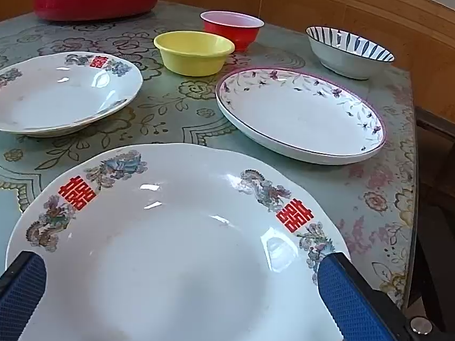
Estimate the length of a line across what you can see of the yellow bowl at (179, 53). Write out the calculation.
Physical span ≈ 9.5 cm
Edge pixels: (160, 53), (230, 53)
Span in the image = 230 - 160 = 70 px
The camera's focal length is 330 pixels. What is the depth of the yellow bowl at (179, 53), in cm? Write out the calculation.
Depth = focal length × physical span / span in the image = 330 × 9.5 / 70 = 44.8 cm
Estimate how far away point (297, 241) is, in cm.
19.8
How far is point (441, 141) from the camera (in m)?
1.102
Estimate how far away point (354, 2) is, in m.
1.148
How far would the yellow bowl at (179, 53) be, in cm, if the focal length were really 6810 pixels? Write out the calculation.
Depth = focal length × physical span / span in the image = 6810 × 9.5 / 70 = 924.2 cm
